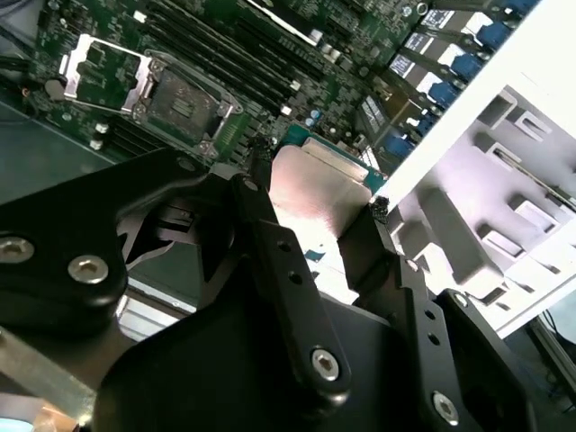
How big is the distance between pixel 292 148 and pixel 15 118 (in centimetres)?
34.6

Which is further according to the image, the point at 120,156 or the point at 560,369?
the point at 560,369

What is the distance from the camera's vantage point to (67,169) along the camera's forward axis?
0.332 meters

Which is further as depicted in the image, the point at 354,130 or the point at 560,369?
the point at 560,369

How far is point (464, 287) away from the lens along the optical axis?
0.288 metres

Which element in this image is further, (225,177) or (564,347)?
(564,347)

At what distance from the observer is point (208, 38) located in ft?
1.037

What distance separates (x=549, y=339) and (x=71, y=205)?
60.17 inches

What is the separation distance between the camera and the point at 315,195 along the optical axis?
0.143m

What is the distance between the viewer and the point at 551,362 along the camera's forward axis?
1166 mm

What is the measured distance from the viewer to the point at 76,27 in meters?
0.317

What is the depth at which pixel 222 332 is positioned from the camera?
0.223 ft

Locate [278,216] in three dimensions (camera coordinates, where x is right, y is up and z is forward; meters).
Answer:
(-0.003, -0.001, 0.144)

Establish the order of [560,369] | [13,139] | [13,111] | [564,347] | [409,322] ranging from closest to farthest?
[409,322] → [13,139] → [13,111] → [560,369] → [564,347]

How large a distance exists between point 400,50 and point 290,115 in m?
0.113

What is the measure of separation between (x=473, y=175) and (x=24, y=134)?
45.7 centimetres

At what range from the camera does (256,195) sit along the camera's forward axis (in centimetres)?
10.6

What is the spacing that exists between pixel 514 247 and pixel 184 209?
0.440 m

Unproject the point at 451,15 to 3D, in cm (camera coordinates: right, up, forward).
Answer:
(13.9, 16.7, 29.7)

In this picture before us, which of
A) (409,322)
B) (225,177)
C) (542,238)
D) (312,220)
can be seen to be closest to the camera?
(409,322)

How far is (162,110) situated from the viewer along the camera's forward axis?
350 millimetres

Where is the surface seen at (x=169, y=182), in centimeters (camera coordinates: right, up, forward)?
(-3.1, 0.9, 9.5)

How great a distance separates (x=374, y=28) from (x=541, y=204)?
0.276 meters
